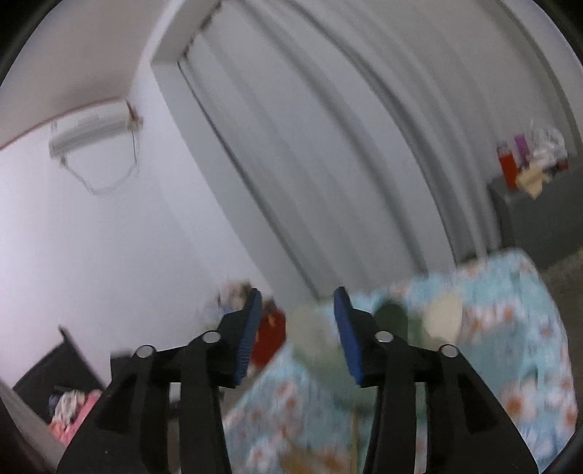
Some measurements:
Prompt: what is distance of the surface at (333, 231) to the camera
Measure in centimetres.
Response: 131.7 centimetres

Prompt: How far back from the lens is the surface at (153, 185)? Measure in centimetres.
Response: 147.1 centimetres

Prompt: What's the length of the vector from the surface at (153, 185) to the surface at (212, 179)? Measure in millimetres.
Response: 660 millimetres

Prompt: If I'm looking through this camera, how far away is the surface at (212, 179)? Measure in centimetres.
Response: 125.8 centimetres

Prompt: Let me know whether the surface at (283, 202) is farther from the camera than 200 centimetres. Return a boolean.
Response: false

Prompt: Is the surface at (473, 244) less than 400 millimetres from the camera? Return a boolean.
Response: false

